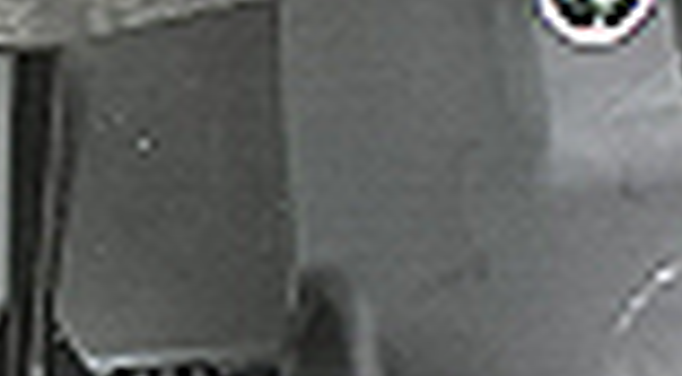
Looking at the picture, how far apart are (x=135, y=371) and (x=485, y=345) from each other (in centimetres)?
21.3

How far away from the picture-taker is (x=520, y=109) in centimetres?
41.0

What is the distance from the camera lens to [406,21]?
43.9cm

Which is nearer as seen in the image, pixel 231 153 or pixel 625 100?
pixel 625 100

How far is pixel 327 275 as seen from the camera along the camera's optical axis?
1.356 feet

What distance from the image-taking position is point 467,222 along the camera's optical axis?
40.3cm

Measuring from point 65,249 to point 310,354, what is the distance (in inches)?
7.74

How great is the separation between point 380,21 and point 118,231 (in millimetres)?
212

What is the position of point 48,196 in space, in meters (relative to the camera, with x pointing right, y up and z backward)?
(-0.198, -0.006, -0.505)

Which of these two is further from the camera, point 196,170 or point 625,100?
point 196,170

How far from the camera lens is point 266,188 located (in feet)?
1.542

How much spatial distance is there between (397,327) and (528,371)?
68mm

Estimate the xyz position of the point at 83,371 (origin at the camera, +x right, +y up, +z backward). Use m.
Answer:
(-0.167, -0.119, -0.479)

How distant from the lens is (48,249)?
1.621ft

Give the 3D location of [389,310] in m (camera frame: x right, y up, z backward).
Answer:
(0.025, -0.065, -0.401)

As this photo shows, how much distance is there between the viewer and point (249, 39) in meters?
0.513

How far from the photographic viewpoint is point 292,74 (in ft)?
1.472

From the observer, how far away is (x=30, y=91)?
51.1 centimetres

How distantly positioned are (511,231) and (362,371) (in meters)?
0.105

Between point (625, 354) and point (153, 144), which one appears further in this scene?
point (153, 144)

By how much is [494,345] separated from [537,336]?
2.2 cm
